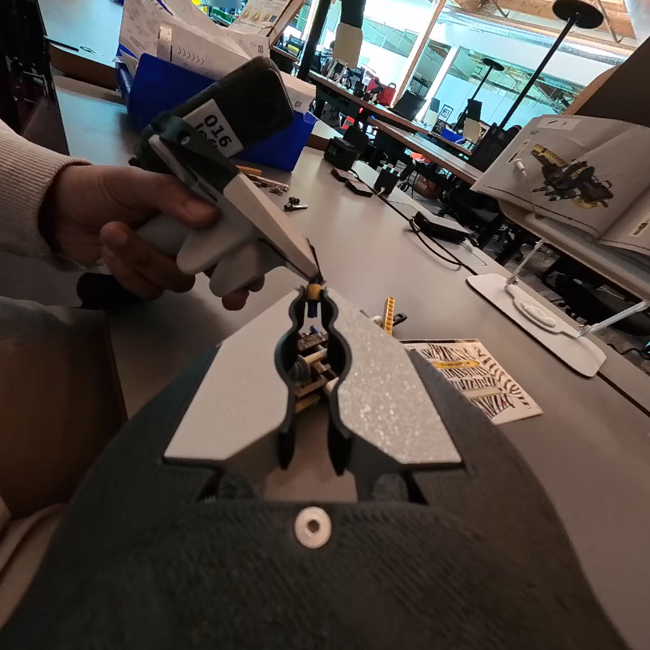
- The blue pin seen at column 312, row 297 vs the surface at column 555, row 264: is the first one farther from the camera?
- No.
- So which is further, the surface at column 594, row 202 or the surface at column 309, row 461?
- The surface at column 594, row 202.
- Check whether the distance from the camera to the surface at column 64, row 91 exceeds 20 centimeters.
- Yes.
